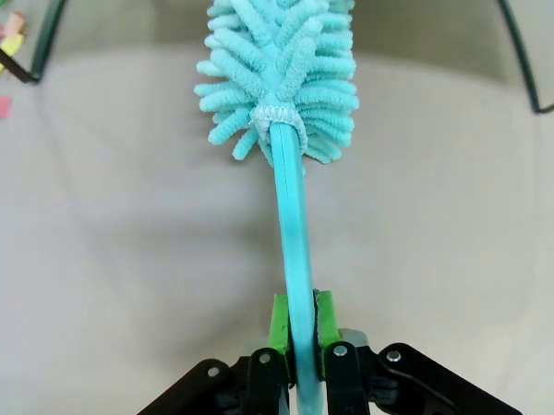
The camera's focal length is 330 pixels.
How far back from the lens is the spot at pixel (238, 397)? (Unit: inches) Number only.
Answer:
3.5
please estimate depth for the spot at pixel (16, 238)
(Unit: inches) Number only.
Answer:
6.3
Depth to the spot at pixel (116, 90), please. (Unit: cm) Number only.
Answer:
17.7
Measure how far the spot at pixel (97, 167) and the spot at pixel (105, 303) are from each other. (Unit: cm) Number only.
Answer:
7.8
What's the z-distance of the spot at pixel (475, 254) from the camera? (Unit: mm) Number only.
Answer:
201
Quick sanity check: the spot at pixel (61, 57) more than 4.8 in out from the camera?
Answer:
yes
